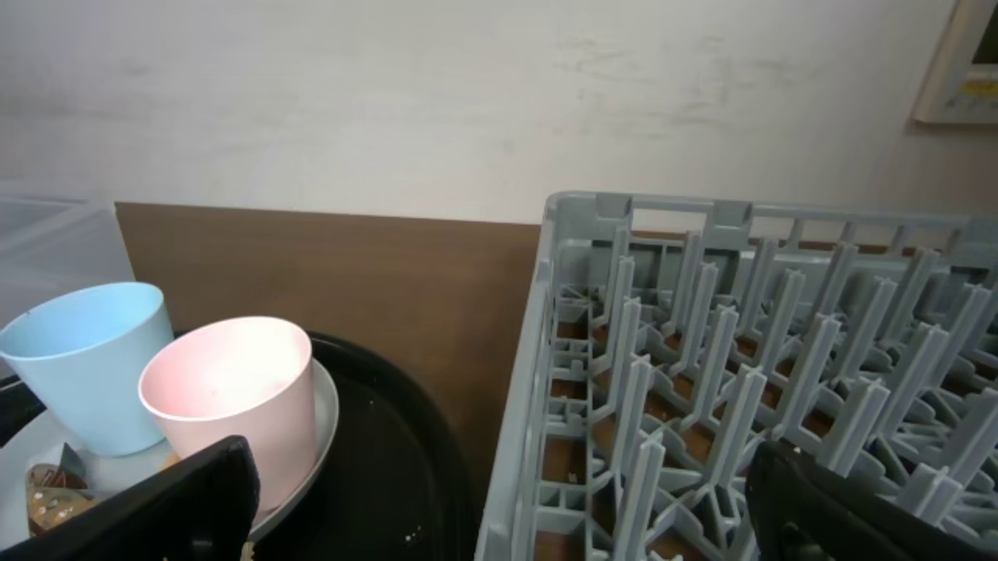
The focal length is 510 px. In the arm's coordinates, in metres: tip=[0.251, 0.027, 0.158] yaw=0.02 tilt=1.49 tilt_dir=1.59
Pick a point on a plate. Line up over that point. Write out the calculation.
Plate: at (33, 449)
Spot straight below the gripper: below the picture
Offset right in the picture: about -0.270 m
Offset up in the picture: about 0.139 m
Picture right, in the arm's axes = (cos(yaw), sin(yaw)) = (cos(0.02), sin(0.02)) = (1.000, 0.020)
Picture up, in the arm's axes = (-sin(yaw), cos(yaw)) = (-0.020, 1.000)
Move = offset right * picture right + offset up * picture up = -0.270 * (1.000, 0.020) + 0.139 * (-0.020, 1.000) = (-0.273, 0.134) m
Target = tip + move = (0.251, 0.027) + (-0.273, 0.134) = (-0.022, 0.161) m
Length of the move = sqrt((-0.273)^2 + 0.134^2) = 0.304 m
Lined up before moving (within 0.02 m)? 0.304 >= 0.02, so no
